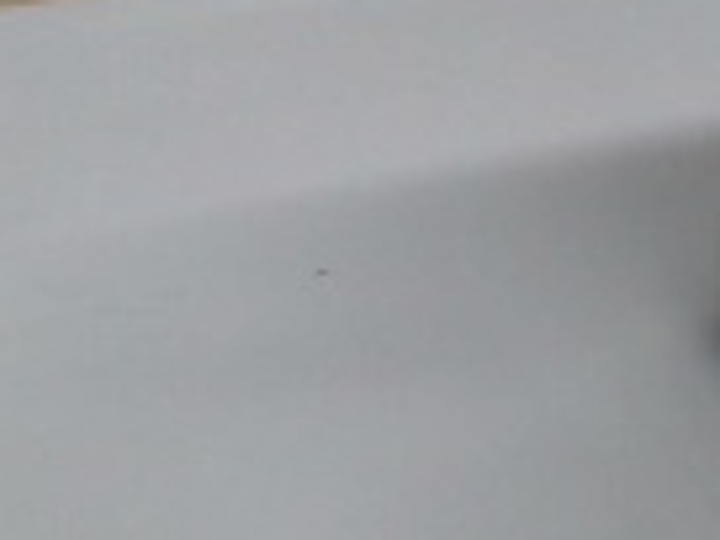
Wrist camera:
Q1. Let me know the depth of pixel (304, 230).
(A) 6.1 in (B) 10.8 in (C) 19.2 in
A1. B

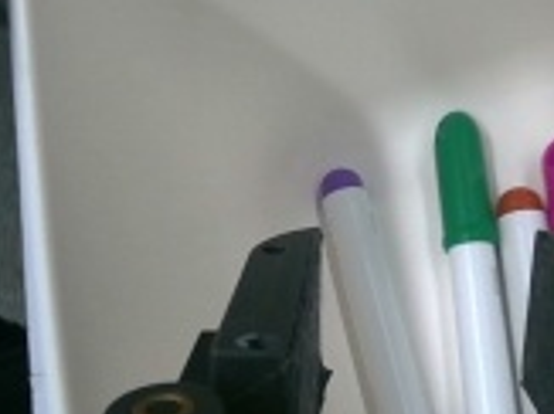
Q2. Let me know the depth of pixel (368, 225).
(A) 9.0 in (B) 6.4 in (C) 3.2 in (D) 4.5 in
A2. A

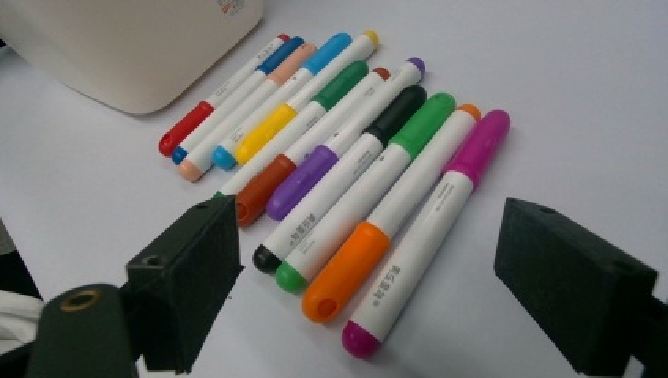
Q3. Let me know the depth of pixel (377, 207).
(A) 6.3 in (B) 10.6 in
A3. A

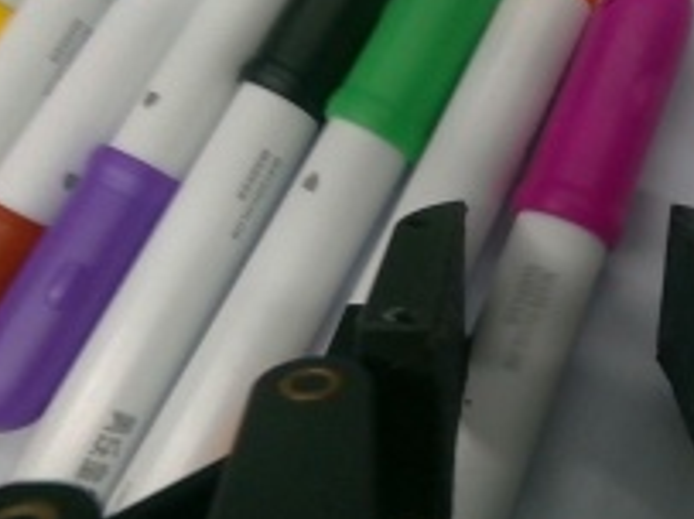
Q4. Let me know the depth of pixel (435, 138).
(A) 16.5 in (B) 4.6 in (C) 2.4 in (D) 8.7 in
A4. B

